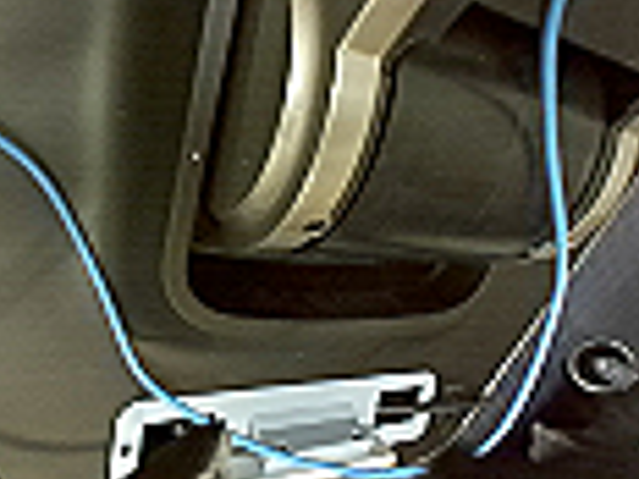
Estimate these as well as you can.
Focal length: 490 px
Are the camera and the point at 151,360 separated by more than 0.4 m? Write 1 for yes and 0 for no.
0
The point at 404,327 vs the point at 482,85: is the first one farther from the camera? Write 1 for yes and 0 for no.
1
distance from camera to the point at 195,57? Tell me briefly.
The estimated depth of the point at 195,57 from the camera is 0.183 m.
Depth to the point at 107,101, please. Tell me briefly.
The point at 107,101 lies at roughly 0.194 m from the camera.
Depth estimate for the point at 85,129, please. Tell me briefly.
Relative to the camera, the point at 85,129 sits at a depth of 0.194 m.
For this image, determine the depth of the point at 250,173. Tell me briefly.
The estimated depth of the point at 250,173 from the camera is 0.172 m.
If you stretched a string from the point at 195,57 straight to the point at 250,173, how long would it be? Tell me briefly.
distance from the point at 195,57 to the point at 250,173 is roughly 0.051 m
